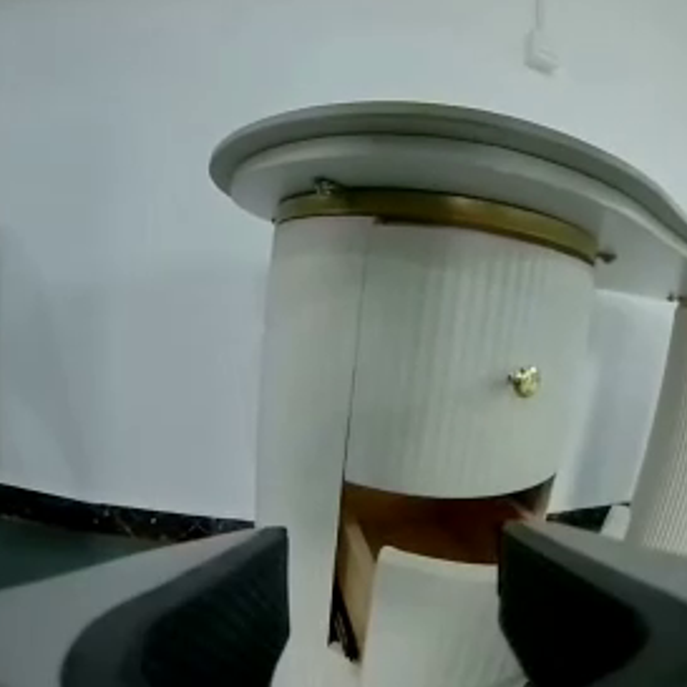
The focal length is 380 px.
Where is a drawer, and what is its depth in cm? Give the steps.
Location: (459, 308)
Opposite edges: (457, 496), (483, 236)
Size in the image = sqrt((483 - 457)**2 + (496 - 236)**2) = 261 px
True size ~ 21.2 cm
Distance = focal length * true size / size in the image = 380 * 21.2 / 261 = 30.9 cm
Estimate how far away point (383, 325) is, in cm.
29.4
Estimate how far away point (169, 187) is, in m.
0.679
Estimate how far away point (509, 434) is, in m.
0.301
